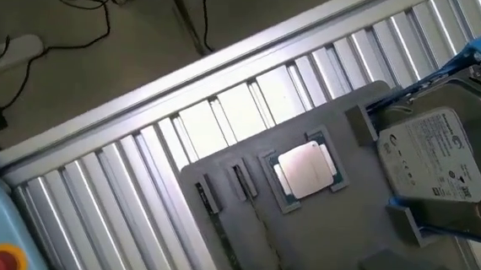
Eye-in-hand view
Operator: If the hard drive at (443, 143) were pushed sideways toward the image's middle, would it go left or right?
Robot: left
Operator: Would light from a torch held at the grey holder block at (406, 227) have to travel right or left across the picture to reach the square silver processor at (305, 169)?
Robot: left
Operator: If you slide a sheet of paper up over the printed photo from its bottom edge, which of the hard drive at (443, 143) or the grey holder block at (406, 227) gets hidden first?
Robot: the grey holder block
Operator: Would the left arm have the shorter reach to the grey holder block at (406, 227), if arms stood at the photo's left and right edges?
Robot: no
